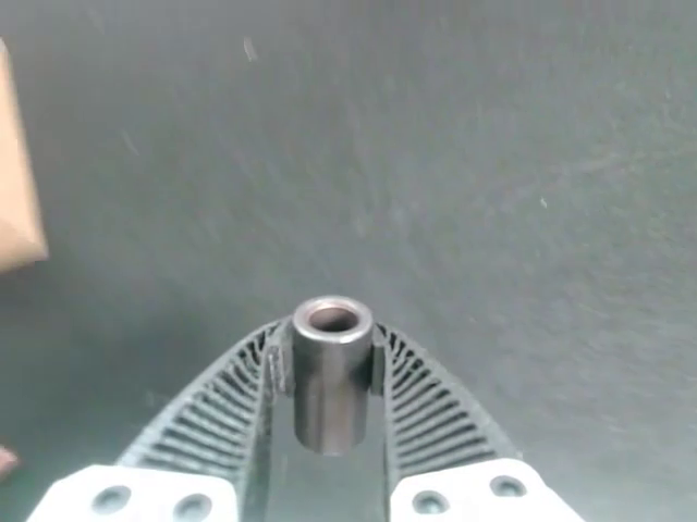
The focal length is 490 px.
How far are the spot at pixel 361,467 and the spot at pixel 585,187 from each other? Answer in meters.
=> 0.177
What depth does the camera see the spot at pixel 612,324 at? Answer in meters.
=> 0.228
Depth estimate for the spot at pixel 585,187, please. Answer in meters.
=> 0.255
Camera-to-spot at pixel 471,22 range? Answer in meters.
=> 0.294
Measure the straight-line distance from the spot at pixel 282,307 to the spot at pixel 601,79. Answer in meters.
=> 0.219
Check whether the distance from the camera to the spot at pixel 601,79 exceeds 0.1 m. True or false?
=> true
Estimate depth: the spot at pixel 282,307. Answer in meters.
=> 0.232
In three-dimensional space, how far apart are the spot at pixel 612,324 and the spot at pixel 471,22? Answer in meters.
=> 0.191
